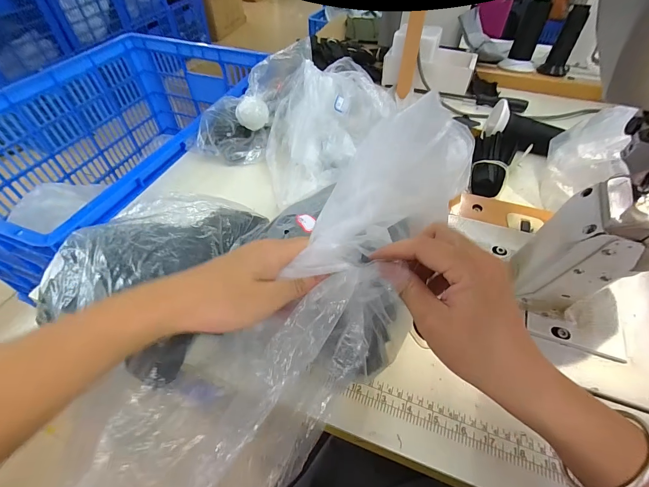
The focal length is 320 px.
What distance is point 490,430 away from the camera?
0.976ft

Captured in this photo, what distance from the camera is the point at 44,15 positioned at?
1.559 metres

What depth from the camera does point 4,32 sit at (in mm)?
1463

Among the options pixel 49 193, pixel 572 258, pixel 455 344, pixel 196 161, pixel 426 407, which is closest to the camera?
pixel 455 344

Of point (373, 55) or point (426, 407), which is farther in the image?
point (373, 55)

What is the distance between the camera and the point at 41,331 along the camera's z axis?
0.182 metres

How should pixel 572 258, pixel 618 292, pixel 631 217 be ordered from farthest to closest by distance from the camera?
pixel 618 292
pixel 572 258
pixel 631 217

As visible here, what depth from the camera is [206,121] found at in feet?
1.798

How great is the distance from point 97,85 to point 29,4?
127.3 cm

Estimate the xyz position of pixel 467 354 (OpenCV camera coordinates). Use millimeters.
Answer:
(85, 66, 189)

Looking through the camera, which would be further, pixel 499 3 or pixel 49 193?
pixel 499 3

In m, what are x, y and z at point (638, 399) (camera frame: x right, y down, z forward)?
(0.306, 0.152, 0.309)

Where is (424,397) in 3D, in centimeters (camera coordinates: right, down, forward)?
(10.0, 15.4, 31.6)

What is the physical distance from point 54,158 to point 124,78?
0.956 feet

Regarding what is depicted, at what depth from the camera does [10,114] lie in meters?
0.672

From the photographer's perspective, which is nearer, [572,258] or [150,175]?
[572,258]

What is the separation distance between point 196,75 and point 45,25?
1.380 meters

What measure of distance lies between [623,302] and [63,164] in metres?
1.115

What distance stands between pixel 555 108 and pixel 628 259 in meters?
0.491

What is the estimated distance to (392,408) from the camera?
310mm

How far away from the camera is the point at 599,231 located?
23.5 centimetres

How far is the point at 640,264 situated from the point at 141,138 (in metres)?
1.146

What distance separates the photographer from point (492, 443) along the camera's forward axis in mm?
291
